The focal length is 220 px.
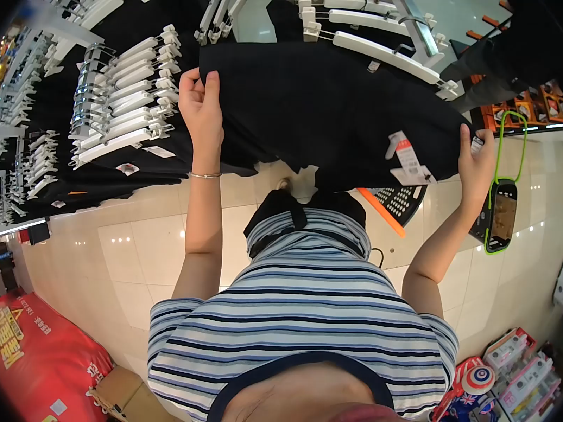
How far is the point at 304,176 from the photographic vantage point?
1.450 m

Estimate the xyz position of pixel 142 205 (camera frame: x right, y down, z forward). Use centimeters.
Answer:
(-121.3, -4.7, 161.2)

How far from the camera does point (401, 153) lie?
34.8cm

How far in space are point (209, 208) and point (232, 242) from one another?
4.229ft

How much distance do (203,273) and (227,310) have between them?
0.120m

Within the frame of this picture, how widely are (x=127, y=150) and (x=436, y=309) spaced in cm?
79.8

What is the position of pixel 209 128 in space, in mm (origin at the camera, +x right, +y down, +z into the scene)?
(-89, -102, 244)

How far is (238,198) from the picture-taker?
1.523 meters

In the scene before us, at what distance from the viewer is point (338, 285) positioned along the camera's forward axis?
237mm

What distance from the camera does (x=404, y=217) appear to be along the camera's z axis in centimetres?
84.4

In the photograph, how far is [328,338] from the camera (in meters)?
0.187

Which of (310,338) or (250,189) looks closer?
(310,338)

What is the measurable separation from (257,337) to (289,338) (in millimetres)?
32

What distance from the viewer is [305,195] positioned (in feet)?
4.886

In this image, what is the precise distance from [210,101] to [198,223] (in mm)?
187

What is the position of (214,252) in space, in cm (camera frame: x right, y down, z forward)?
(-11.8, 7.2, 36.6)

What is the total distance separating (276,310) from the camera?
218mm

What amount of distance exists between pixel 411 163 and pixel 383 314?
0.270 m

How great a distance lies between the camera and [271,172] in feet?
4.726
